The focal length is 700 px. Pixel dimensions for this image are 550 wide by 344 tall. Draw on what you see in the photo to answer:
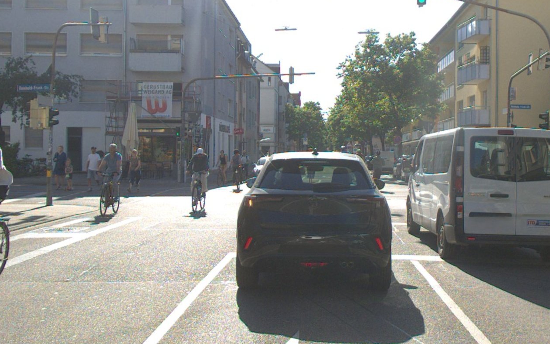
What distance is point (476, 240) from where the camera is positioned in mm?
9688

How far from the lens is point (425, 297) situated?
7486 mm

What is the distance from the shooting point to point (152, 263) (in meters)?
10.1

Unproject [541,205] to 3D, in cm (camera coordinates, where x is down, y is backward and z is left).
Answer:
(45, -976, -378)

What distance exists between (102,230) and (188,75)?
103 feet

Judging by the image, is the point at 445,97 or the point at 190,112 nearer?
the point at 190,112

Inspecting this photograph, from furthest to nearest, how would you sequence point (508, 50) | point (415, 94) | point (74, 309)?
point (415, 94), point (508, 50), point (74, 309)

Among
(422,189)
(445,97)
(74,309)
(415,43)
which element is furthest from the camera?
(445,97)

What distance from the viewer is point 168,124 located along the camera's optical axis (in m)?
45.2

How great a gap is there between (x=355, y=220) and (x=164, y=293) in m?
2.24

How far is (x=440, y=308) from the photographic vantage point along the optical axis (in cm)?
706

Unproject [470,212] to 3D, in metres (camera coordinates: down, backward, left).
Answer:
(0.55, -9.79, -2.76)

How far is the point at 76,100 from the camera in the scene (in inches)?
1800

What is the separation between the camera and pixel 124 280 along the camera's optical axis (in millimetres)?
8772

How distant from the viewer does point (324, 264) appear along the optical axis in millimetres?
7616

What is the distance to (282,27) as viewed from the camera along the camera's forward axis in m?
44.7

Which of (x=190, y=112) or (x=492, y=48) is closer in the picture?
(x=190, y=112)

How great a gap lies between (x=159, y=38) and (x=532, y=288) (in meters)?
39.9

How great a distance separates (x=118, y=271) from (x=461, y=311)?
4729mm

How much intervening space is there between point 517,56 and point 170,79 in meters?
22.2

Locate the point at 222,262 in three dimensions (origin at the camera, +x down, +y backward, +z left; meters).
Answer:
(1.20, -10.05, 0.74)

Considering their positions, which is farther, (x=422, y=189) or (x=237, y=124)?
(x=237, y=124)

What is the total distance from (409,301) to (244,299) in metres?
1.76
